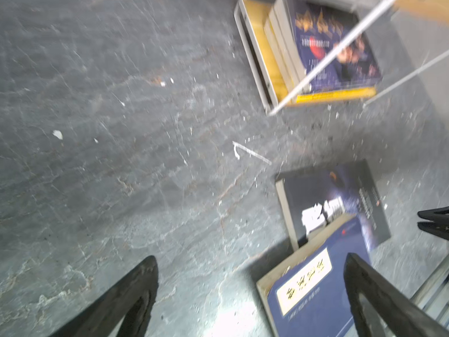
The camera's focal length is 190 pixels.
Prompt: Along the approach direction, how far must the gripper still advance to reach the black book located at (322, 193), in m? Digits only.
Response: 0.192

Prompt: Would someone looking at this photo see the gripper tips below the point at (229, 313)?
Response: no

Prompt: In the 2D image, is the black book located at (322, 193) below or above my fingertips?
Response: above

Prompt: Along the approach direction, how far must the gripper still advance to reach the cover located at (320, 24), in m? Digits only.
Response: 0.318

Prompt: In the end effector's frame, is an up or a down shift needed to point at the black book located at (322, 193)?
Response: down

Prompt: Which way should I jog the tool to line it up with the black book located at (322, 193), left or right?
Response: right

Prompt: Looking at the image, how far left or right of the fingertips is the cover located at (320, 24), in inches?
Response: right by 4.5

